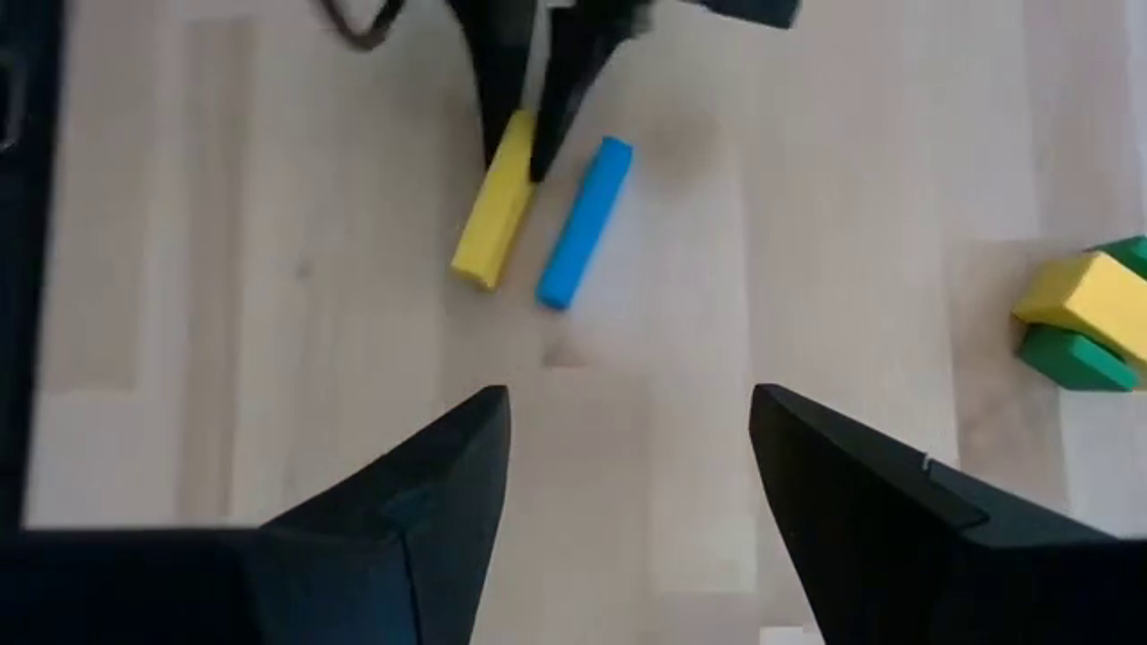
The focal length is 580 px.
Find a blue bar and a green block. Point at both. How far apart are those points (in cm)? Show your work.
Blue bar: at (612, 163), depth ≈ 25.0 cm
Green block: at (1061, 352), depth ≈ 24.2 cm
Gap across the image ≈ 20.6 cm
Depth gap = 25.0 - 24.2 = 0.8 cm
Distance = √(gap across the image² + depth gap²) = √(20.6² + 0.8²) = 20.6 cm
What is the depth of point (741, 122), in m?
0.277
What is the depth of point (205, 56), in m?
0.280
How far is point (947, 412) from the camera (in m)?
0.262
